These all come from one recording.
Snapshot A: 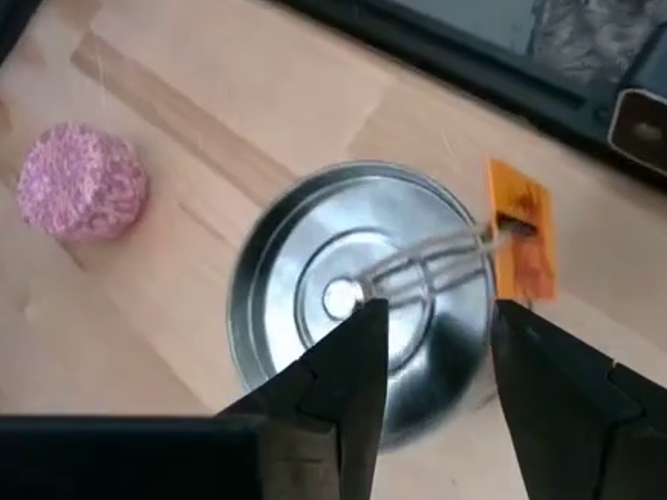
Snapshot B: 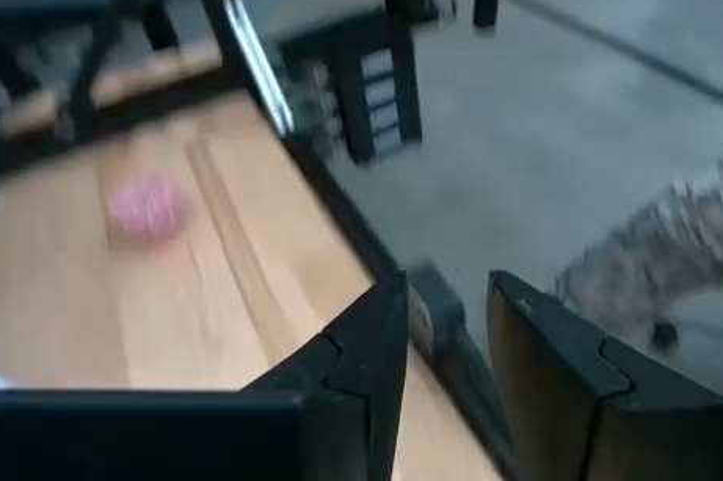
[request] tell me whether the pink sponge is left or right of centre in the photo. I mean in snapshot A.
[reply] Left.
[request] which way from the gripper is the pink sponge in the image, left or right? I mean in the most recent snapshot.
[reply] Left.
